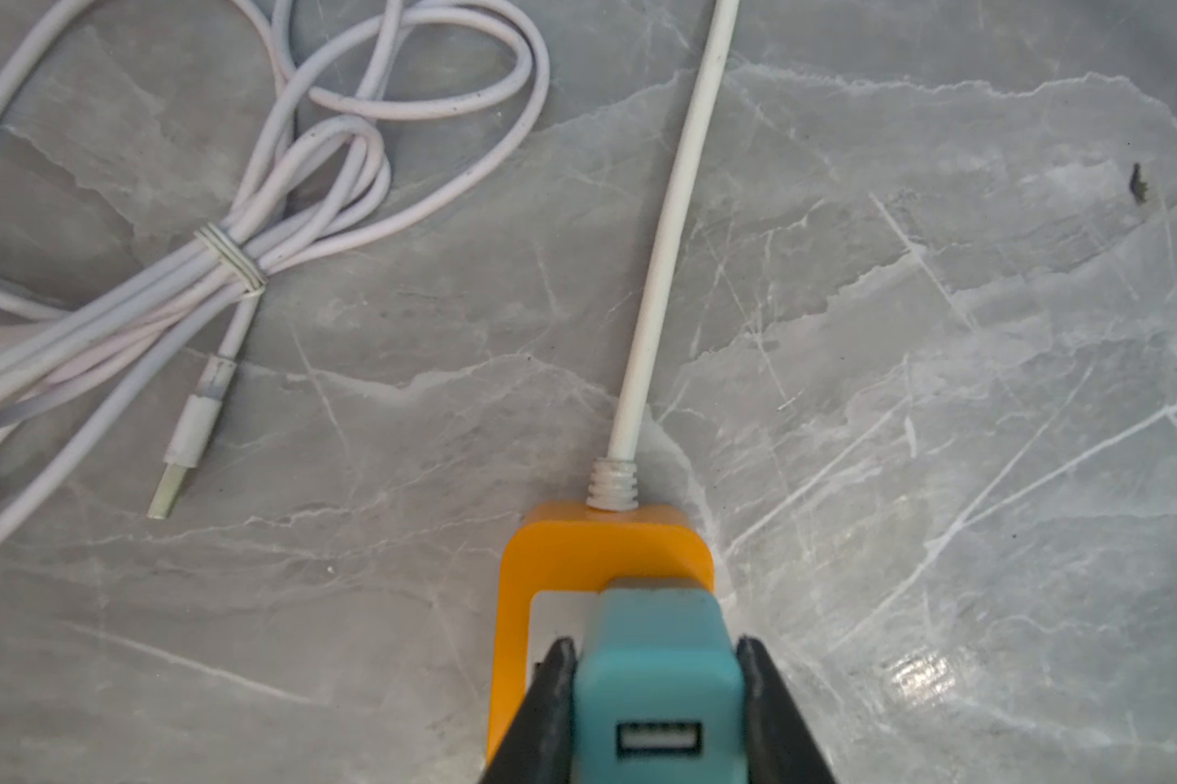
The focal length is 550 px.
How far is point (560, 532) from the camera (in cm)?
11.8
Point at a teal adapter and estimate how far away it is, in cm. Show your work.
Location: (659, 725)
Opposite edges: (573, 718), (742, 718)
Size in pixels = 742 - 573 = 169 px
True size ≈ 2.4 cm
Distance from the camera = focal length * true size / size in pixels = 550 * 2.4 / 169 = 7.8 cm
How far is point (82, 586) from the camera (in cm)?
14.3
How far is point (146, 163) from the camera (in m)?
0.157
